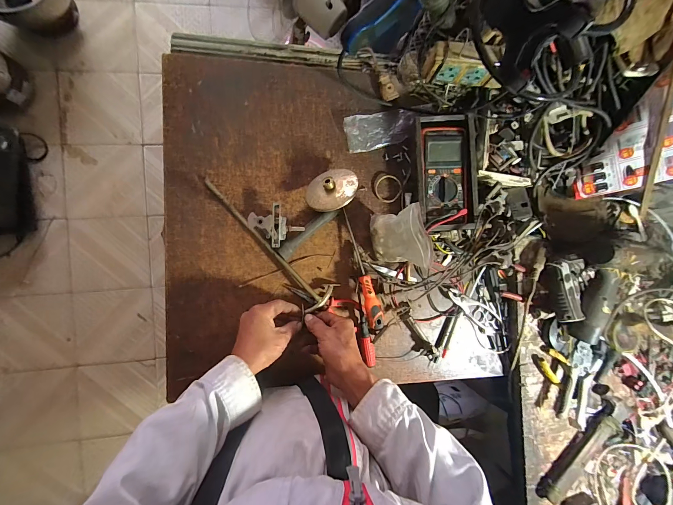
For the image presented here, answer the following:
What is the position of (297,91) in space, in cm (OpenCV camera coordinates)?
(-7.1, -29.2, 53.5)

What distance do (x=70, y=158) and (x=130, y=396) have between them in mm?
979

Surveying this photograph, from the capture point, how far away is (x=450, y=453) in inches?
14.50

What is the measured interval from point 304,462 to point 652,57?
2.679ft

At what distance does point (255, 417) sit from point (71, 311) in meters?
1.20

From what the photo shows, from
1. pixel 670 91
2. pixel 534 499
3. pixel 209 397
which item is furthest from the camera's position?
pixel 534 499

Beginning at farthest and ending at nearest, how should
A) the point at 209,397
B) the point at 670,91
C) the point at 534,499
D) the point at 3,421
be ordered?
the point at 3,421, the point at 534,499, the point at 670,91, the point at 209,397

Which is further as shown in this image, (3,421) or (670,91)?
(3,421)

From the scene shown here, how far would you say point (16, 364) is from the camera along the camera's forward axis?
1133 mm

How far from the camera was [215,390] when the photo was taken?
360 mm

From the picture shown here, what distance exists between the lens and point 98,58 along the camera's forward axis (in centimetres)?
115.1

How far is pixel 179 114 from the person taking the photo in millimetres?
491

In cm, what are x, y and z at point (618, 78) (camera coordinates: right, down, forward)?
(49.1, -30.3, 51.3)

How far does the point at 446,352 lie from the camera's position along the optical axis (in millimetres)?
588

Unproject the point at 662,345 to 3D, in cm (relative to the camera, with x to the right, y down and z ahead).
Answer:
(70.4, 19.9, 63.7)

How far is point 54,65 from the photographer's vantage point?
114.3 cm

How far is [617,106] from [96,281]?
64.50 inches

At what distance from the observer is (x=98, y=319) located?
1181 millimetres

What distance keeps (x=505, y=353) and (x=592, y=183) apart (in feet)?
1.19

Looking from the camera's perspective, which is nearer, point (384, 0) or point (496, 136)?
point (384, 0)

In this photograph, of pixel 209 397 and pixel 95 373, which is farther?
pixel 95 373

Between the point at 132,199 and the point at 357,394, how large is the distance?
1.26m

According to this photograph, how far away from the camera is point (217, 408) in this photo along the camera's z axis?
0.36m
